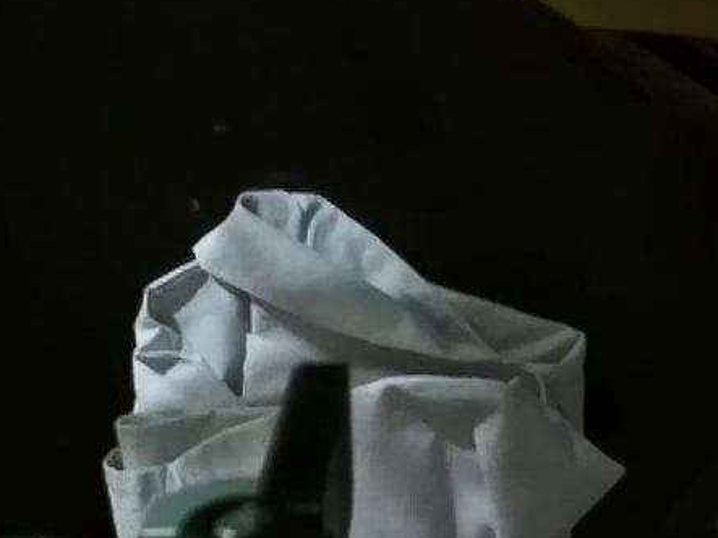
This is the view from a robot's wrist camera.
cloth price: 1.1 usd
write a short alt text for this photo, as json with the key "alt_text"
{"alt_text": "a robot's wrist camera view of pale fabric on a dark surface"}
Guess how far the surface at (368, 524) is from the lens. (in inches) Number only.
18.7
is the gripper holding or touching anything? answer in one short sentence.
a dark gripper finger is in front of the pale cloth, but it's not clear whether it's touching it.
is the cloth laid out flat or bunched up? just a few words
bunched up, with loose folds
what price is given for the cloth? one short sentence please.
the cloth's price is given as 1.1 usd.
